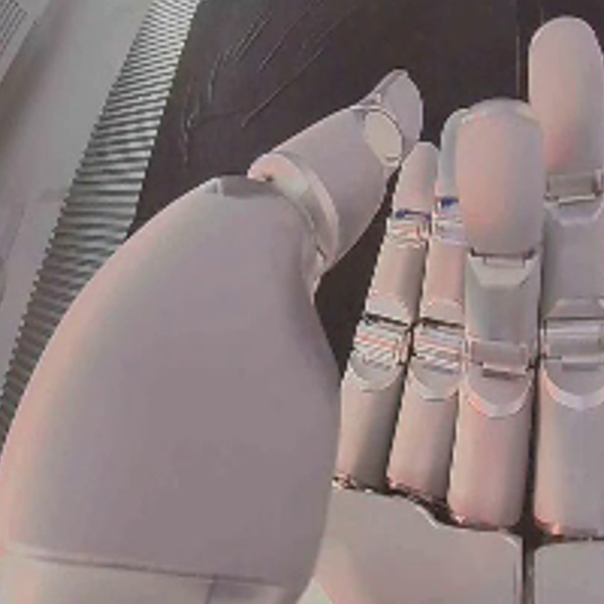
**Question:** How far from the camera would you say the surface at (x=460, y=52) is? Answer in metres.
**Answer:** 0.82 meters or so.

**Question:** Estimate the camera's range to the surface at (x=10, y=119). Answer in metres.
**Answer:** Roughly 1.61 meters.

**Question:** From the camera, how far is the surface at (x=43, y=110)? Answer in metres.
**Answer:** Roughly 1.61 meters.

**Question:** Checking: how far is the surface at (x=70, y=125) from my camera right now? Answer in metres.
**Answer:** The depth is 1.55 meters.

**Question:** The surface at (x=70, y=125) is how far from the surface at (x=460, y=52)? Answer in metres.
**Answer:** My estimate is 1.56 meters.

**Question:** Based on this photo, what's the distance between the surface at (x=10, y=119) and the surface at (x=203, y=155)? Answer in metres.
**Answer:** approx 1.29 meters

**Question:** From this vantage point, how far off is the surface at (x=19, y=348)? Answer in metres.
**Answer:** 1.31 meters or so.

